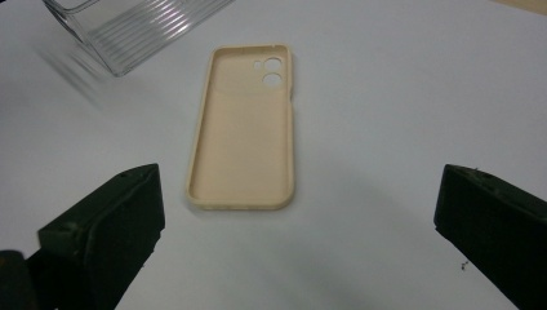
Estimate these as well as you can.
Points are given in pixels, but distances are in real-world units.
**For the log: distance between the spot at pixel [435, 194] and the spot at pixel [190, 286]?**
7.0 inches

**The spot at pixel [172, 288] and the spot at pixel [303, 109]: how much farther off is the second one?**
2.6 inches

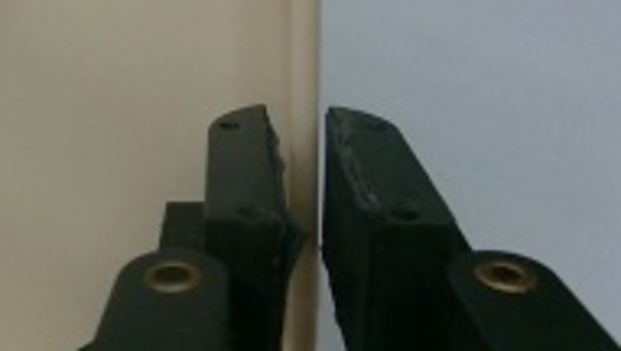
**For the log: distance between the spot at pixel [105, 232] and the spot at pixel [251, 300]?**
1.4 inches

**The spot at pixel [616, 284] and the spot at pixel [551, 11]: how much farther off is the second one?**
2.9 inches

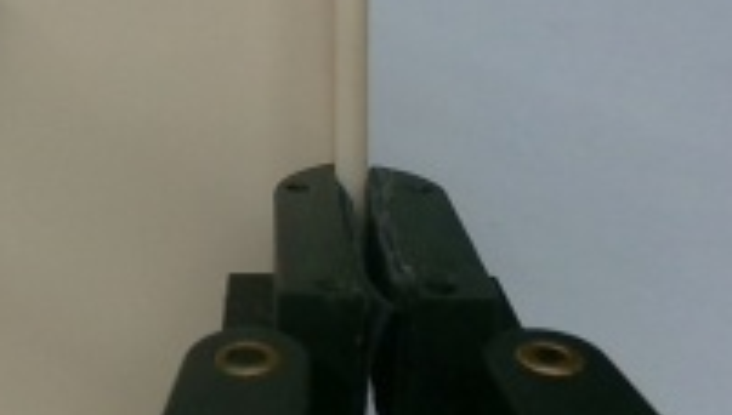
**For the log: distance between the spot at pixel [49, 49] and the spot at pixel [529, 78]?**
7.3 inches

